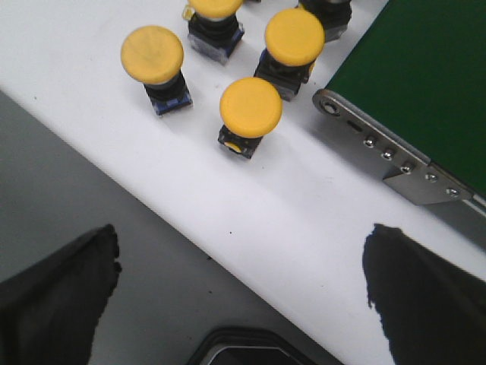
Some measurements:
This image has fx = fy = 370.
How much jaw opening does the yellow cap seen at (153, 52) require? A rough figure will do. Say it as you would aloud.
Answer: thirty-seven millimetres
